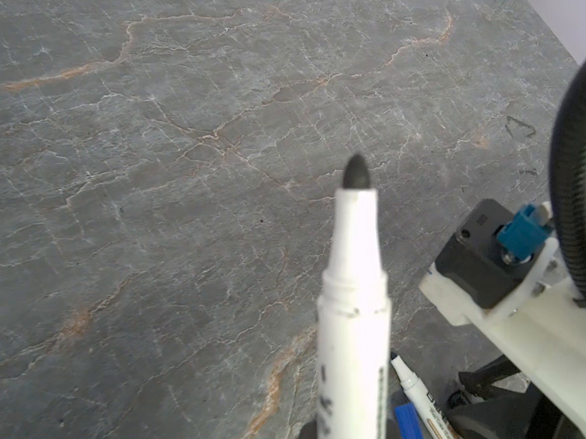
- The spot at column 71, row 100 — depth?
[A] 15 in
[B] 22 in
[C] 11 in
- [C]
- What's the camera's distance to the spot at column 354, row 400?
[A] 5 in
[B] 2 in
[C] 11 in
- [B]
- Are the camera and the spot at column 465, row 0 separated by more than 30 in?
[A] No
[B] Yes
- [A]
